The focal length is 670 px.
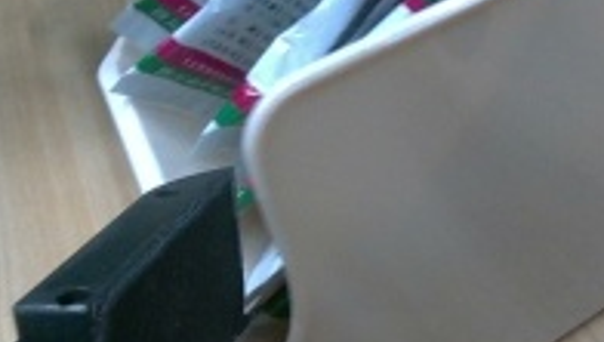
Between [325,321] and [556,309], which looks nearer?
[325,321]

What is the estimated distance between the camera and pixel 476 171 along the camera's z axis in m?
0.110

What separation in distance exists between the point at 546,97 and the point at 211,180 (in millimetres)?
55

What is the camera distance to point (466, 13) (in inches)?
3.46

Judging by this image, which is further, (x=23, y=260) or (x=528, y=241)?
(x=23, y=260)

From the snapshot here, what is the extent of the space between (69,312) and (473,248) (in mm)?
78

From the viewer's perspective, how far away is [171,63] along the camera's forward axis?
18.2cm

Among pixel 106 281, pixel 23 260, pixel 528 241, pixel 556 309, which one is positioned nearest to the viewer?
pixel 106 281

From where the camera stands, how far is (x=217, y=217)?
87mm

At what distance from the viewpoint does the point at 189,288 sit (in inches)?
3.18

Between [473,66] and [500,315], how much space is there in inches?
2.80

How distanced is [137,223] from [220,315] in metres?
0.016

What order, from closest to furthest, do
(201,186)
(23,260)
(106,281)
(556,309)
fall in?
1. (106,281)
2. (201,186)
3. (556,309)
4. (23,260)

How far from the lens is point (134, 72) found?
0.606ft

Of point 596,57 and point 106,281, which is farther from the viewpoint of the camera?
point 596,57

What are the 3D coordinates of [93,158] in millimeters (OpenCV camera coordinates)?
(-77, -5, 275)

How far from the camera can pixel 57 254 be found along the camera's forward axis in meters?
0.242

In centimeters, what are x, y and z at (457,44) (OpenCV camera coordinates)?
(2.2, -1.8, 9.1)

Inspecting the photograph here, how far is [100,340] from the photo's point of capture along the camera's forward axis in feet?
0.217

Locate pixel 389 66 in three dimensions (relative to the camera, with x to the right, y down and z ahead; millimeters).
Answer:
(12, -14, 89)

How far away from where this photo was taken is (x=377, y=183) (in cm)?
10.2

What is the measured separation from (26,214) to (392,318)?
0.177 metres

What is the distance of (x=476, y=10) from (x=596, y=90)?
0.116ft
